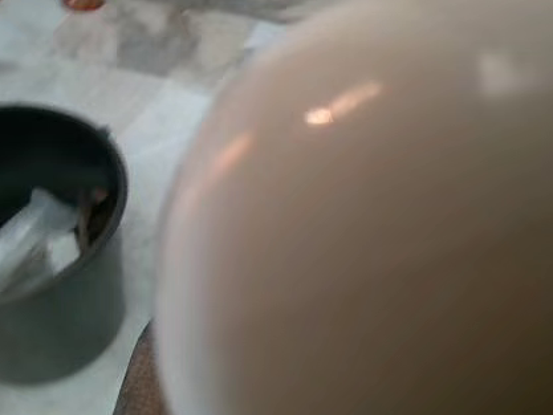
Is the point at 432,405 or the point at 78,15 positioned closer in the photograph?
the point at 432,405

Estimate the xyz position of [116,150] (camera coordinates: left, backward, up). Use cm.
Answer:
(19.7, -66.8, 7.1)

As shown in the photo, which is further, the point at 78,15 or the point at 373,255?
the point at 78,15

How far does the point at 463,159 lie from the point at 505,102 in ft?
0.070

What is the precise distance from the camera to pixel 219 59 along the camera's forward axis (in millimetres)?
1242

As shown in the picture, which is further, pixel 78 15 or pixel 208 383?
pixel 78 15

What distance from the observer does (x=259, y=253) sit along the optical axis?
0.385 ft

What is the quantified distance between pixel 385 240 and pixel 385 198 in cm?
1.2

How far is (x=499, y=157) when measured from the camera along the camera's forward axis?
0.111 m

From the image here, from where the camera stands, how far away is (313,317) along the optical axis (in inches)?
3.44

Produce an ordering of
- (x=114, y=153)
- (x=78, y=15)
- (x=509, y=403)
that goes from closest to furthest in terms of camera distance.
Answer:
1. (x=509, y=403)
2. (x=114, y=153)
3. (x=78, y=15)

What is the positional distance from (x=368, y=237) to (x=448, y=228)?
1.4 cm

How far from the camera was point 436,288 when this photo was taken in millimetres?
85

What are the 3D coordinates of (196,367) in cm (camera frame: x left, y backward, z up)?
(1.3, -8.8, -2.5)

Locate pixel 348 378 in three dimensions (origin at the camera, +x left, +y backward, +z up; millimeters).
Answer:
(-11, -81, -25)

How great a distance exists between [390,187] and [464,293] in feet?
0.091

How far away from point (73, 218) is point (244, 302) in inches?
28.89

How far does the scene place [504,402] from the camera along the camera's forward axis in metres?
0.076

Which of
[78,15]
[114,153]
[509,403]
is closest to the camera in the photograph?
[509,403]

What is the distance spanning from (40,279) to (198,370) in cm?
75.7

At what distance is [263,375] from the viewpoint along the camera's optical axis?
8.5 cm

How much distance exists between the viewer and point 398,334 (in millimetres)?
83

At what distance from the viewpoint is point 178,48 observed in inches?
49.24
